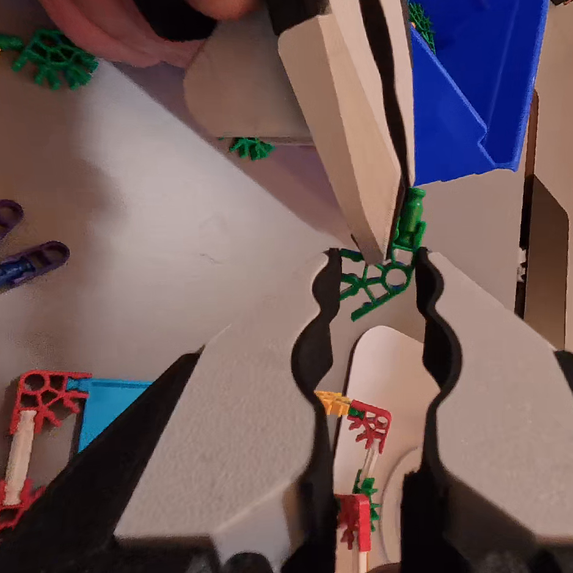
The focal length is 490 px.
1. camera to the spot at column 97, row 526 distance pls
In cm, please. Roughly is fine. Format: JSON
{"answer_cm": 7}
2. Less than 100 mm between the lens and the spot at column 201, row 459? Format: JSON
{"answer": true}
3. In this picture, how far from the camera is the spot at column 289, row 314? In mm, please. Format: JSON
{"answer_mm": 105}
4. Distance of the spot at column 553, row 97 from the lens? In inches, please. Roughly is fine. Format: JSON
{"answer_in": 23}
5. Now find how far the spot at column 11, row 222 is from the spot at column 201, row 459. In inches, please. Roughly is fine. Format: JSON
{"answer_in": 7}
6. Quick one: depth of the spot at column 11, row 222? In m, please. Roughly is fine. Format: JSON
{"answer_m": 0.21}
